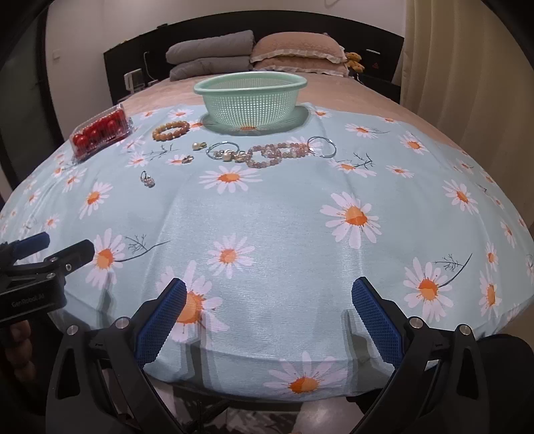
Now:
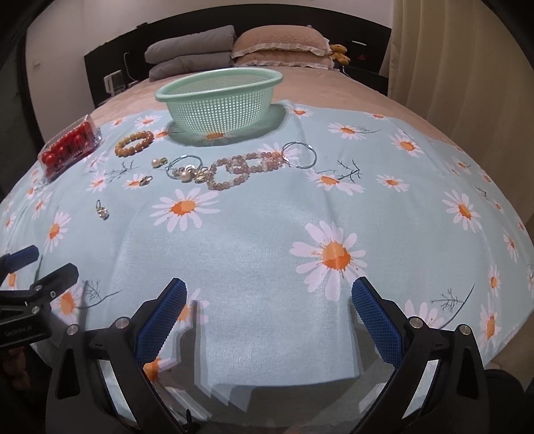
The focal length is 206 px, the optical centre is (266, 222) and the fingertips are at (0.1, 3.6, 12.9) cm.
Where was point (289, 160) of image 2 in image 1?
[313, 150]
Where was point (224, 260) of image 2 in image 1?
[267, 215]
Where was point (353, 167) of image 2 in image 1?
[366, 158]
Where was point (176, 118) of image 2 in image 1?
[211, 111]
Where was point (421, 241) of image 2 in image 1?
[424, 216]
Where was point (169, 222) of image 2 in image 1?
[218, 186]
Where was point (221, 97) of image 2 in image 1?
[253, 95]
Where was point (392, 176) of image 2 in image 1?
[400, 166]
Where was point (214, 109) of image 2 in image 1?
[246, 105]
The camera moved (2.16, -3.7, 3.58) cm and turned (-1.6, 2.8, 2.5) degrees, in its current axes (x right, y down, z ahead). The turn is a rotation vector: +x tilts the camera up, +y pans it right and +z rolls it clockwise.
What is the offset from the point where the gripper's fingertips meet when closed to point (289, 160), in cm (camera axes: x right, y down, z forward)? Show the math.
In image 1: (313, 150)
Lens distortion: too large to triangulate
Estimated depth ≈ 23.1 cm
Right of the camera ≈ 2.7 cm
Down from the camera ≈ -7.1 cm
Offset = (right, down, depth) - fingertips = (2.7, -7.1, 23.1) - (0.1, 3.6, 12.9) = (2.6, -10.7, 10.2) cm
If I closed now, would that point be between the fingertips? no
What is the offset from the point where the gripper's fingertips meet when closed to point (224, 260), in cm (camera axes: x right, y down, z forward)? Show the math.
In image 1: (267, 215)
Lens distortion: small
With the camera's turn undone = (267, 215) rotated by (1.6, -2.8, -2.5) degrees = (256, 209)
Shift in y = 209 - 260 = -51 px
Pixels from centre = 209 - 222 = -13 px
Depth = (focal length × move down - pixels from centre × move ahead) / shift = (206 × (-3.7) - (-13) × 3.58) / (-51) = (-762.2 - (-46.54)) / (-51) = -715.66 / (-51) = 14.0 cm
Right of the camera ≈ -3.0 cm
Down from the camera ≈ 2.7 cm
Offset = (right, down, depth) - fingertips = (-3.0, 2.7, 14.0) - (0.1, 3.6, 12.9) = (-3.1, -0.9, 1.1) cm
If I closed now, would that point be between the fingertips? maybe
